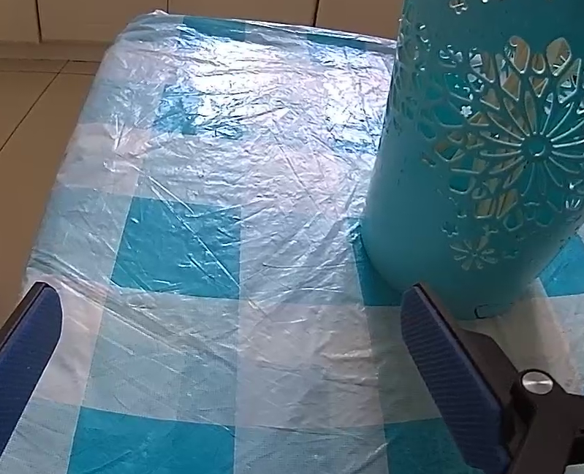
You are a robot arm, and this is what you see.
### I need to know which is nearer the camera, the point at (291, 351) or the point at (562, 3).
The point at (562, 3)

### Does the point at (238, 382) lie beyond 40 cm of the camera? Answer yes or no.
No

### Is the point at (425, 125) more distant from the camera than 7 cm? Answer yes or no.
Yes

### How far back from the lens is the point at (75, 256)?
About 18.5 cm

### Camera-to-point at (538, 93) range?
About 11.5 cm

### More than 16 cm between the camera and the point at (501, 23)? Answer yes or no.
No

